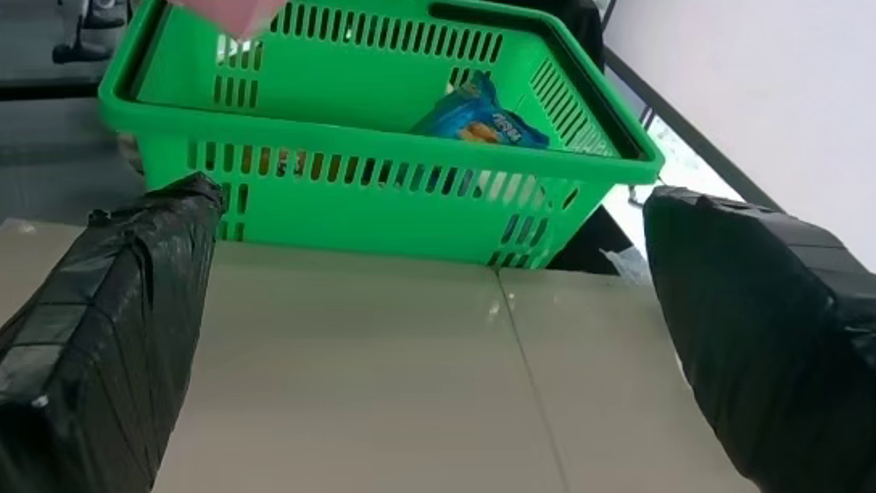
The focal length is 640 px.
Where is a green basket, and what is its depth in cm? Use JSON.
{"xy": [429, 197], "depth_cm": 47.7}
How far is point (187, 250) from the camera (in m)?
0.086
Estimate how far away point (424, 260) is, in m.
0.528
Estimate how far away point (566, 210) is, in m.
0.498
